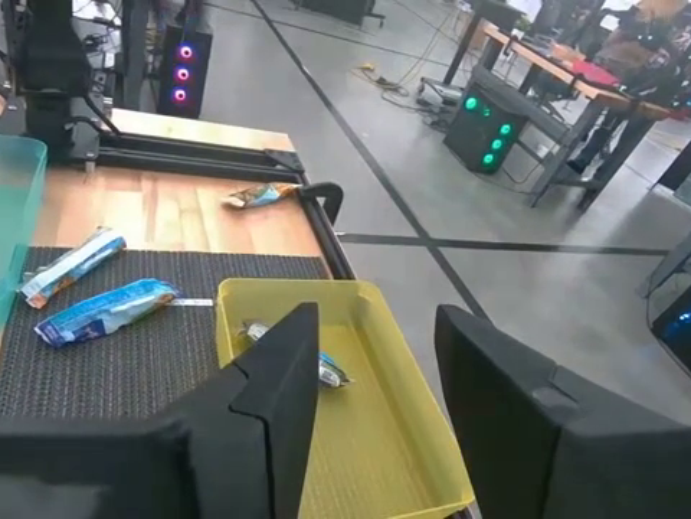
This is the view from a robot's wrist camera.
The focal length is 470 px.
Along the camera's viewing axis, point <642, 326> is 8.3 feet out.
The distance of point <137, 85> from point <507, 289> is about 7.1 feet.
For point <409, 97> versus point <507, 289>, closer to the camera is point <507, 289>.
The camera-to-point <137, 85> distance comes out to 7.6 feet.
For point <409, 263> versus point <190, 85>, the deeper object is point <190, 85>.
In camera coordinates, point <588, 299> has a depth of 8.4 feet.
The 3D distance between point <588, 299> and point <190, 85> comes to 8.3 feet.
